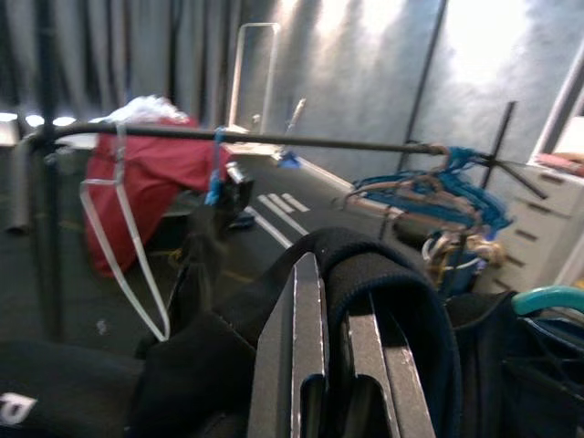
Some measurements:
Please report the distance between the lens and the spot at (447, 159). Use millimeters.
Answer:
720 millimeters
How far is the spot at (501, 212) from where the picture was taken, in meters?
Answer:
0.760 meters
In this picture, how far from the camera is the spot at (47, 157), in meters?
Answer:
0.555 meters
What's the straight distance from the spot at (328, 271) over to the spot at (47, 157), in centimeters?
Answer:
60.8 centimeters
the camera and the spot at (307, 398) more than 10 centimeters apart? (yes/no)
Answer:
No
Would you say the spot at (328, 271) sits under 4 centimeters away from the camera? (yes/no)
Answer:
No
